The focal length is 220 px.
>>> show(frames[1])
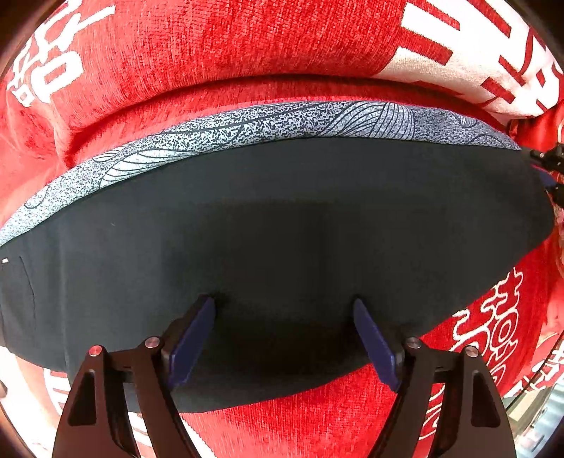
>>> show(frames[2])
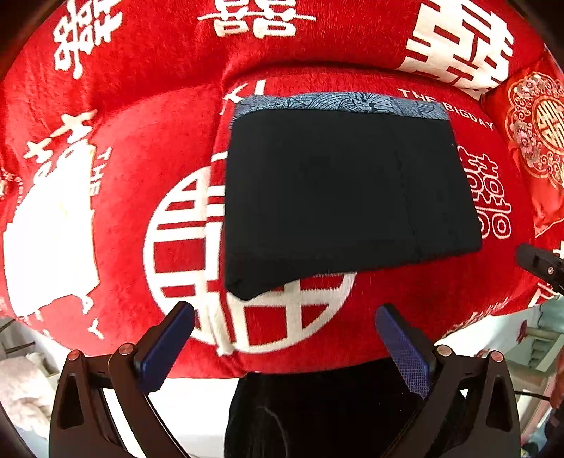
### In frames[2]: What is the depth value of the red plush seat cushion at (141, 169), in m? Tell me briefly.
Roughly 0.270 m.

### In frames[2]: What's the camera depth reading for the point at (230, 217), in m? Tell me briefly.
Approximately 0.181 m.

